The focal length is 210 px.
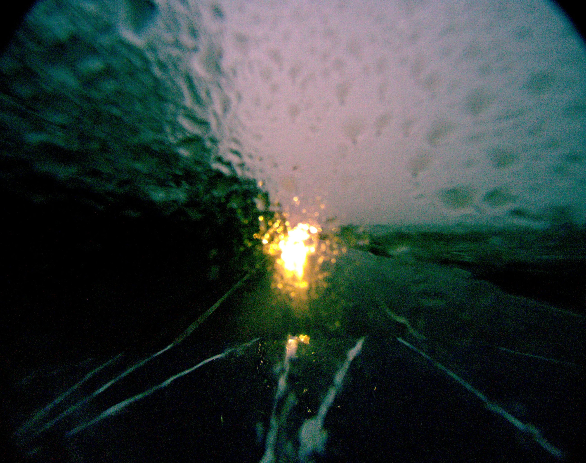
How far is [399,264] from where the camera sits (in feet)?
35.2

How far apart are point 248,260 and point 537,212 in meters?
14.1

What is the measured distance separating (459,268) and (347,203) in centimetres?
1212

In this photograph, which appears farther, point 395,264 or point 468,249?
point 468,249

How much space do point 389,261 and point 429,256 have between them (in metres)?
13.1

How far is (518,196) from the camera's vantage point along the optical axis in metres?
8.13

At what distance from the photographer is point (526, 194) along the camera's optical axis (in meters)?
7.98

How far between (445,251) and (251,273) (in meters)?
27.4

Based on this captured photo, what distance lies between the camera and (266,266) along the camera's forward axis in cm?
1010

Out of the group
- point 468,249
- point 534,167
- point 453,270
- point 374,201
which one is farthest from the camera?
point 468,249

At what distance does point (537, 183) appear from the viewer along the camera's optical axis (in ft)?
25.2

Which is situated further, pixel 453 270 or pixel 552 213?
pixel 453 270

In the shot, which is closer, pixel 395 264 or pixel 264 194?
pixel 395 264

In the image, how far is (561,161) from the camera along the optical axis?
7167 mm

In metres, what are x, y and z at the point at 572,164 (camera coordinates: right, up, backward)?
(9.42, 2.34, -6.97)

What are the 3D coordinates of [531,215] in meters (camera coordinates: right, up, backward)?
(9.10, 0.69, -7.88)

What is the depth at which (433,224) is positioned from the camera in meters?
2.04

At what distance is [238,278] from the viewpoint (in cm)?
786

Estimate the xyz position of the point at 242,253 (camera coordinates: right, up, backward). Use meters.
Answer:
(-4.72, -1.84, -18.95)

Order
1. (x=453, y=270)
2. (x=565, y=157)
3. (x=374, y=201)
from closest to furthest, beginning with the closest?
1. (x=374, y=201)
2. (x=565, y=157)
3. (x=453, y=270)

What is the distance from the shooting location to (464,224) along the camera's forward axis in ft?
7.27

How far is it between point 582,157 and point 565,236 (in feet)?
8.71

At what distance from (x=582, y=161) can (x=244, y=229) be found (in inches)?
1398
